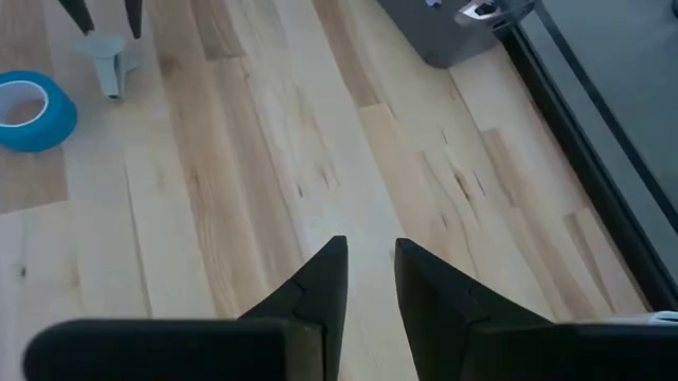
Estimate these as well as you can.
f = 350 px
To grasp the roll, the jaws have to slide left.
The forward distance from the fingertips along the approach axis to the roll is 16.9 centimetres.
In the wrist view, the vertical jog that puts the tool tip in line with the roll is 0.2 centimetres up.
